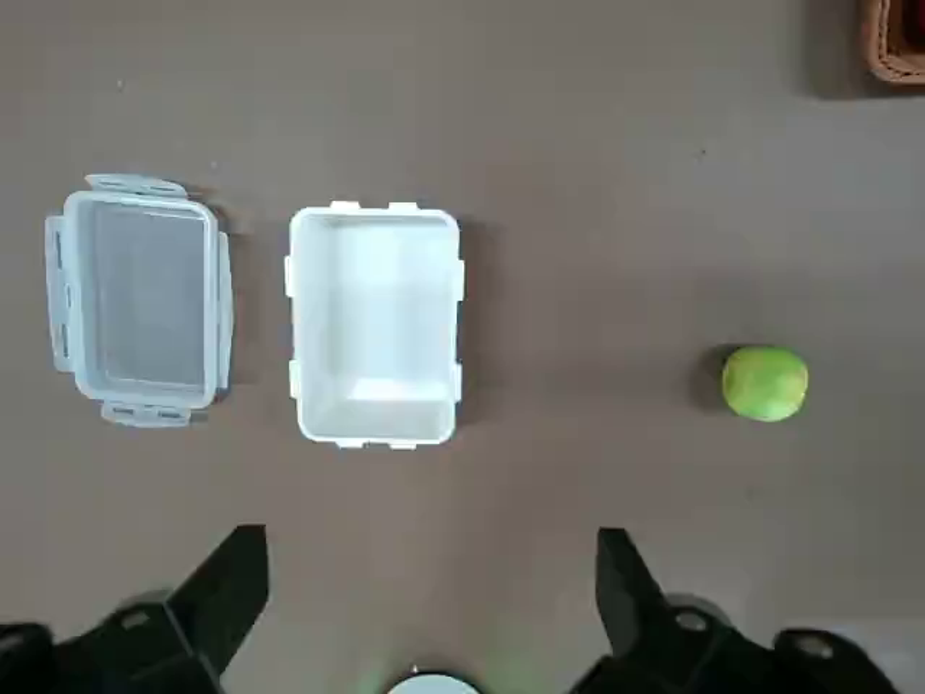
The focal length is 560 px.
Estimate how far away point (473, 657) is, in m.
0.72
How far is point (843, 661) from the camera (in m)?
0.09
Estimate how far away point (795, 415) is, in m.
0.65
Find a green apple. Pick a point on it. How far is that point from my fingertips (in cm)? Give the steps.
Where the fingertips would meet: at (435, 537), depth ~ 15.6 cm
Green apple: at (766, 379), depth ~ 56.8 cm
Ahead = object depth - fingertip depth = 56.8 - 15.6 = 41.2 cm
Right of the fingertips ~ 31.6 cm
Down from the fingertips ~ -2.6 cm
Total distance = sqrt(ahead**2 + right**2 + down**2) = sqrt(41.2**2 + 31.6**2 + (-2.6)**2) = 52.0 cm
